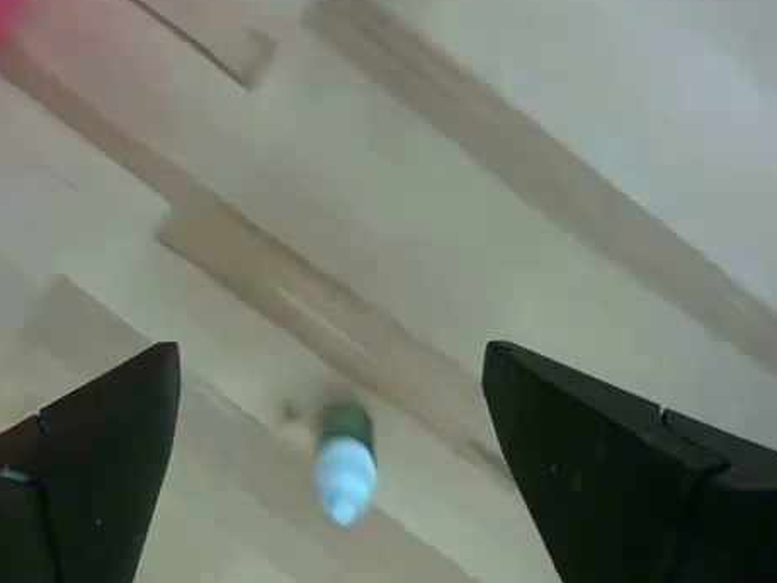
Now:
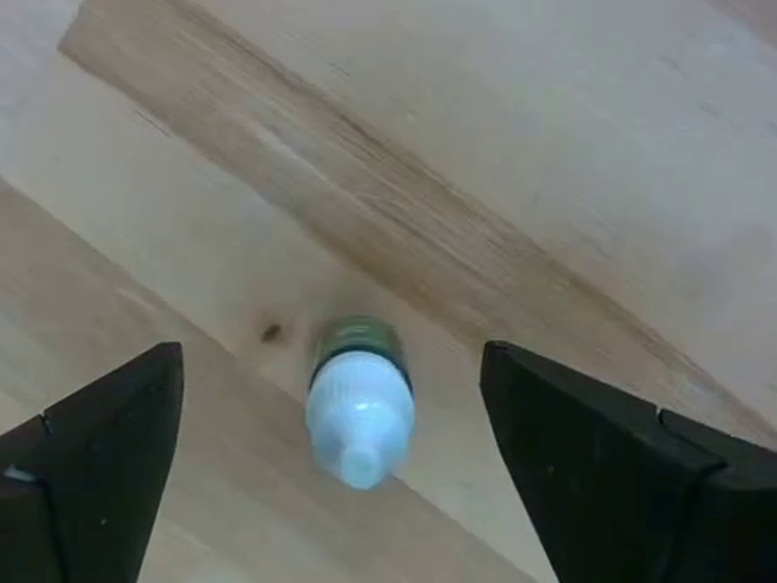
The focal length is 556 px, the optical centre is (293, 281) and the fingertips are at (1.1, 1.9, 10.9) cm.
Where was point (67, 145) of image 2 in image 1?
[158, 296]
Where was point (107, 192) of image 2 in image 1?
[185, 326]
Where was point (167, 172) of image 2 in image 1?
[225, 315]
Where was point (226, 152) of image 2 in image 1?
[264, 304]
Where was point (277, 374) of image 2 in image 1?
[293, 439]
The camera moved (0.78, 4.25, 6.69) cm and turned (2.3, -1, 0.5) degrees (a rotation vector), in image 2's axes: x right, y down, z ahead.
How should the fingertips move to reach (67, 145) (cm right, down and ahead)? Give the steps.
In image 1: (158, 296)
Lens distortion: small
Corrected for the turn = (158, 296) rotated by (-2.3, 1, -0.5) degrees = (168, 319)
Disparity in y = 319 - 145 = 174 px
Pixels from centre = 319 - 281 = 38 px
Depth = (focal length * move down - pixels from centre * move ahead) / disparity = (556 * 4.25 - 38 * 6.69) / 174 = (2363 - 254.22) / 174 = 2108.78 / 174 = 12.1 cm
Right of the camera = (x - centre x) * depth / focal length = (67 - 293) * 12.1 / 556 = -4.9 cm
Down from the camera = (y - centre y) * depth / focal length = (145 - 281) * 12.1 / 556 = -3.0 cm
From the fingertips = (right, down, depth) - fingertips = (-4.9, -3.0, 12.1) - (1.1, 1.9, 10.9) = (-6.0, -4.9, 1.2) cm
Between the fingers? no
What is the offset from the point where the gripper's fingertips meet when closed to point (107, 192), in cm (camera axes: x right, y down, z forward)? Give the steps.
In image 1: (185, 326)
Lens distortion: small
Corrected for the turn = (185, 326) rotated by (-2.3, 1, -0.5) degrees = (195, 349)
Disparity in y = 349 - 192 = 157 px
Pixels from centre = 349 - 281 = 68 px
Depth = (focal length * move down - pixels from centre * move ahead) / disparity = (556 * 4.25 - 68 * 6.69) / 157 = (2363 - 454.92) / 157 = 1908.08 / 157 = 12.2 cm
Right of the camera = (x - centre x) * depth / focal length = (107 - 293) * 12.2 / 556 = -4.1 cm
Down from the camera = (y - centre y) * depth / focal length = (192 - 281) * 12.2 / 556 = -2.0 cm
From the fingertips = (right, down, depth) - fingertips = (-4.1, -2.0, 12.2) - (1.1, 1.9, 10.9) = (-5.2, -3.9, 1.3) cm
Between the fingers? no
